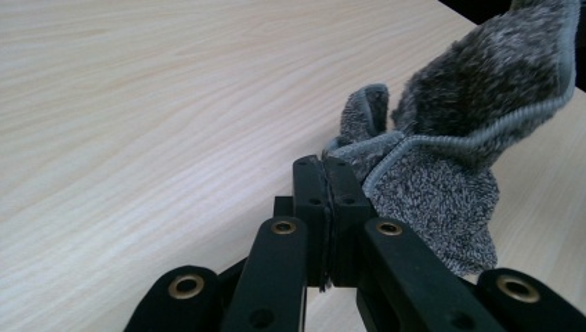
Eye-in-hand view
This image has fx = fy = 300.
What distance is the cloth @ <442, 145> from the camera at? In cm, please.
13.2cm.
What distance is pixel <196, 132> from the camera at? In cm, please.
22.1cm.
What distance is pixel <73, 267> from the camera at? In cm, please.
15.4cm.
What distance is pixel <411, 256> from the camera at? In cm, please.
6.2cm.
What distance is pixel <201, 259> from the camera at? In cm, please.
17.0cm.
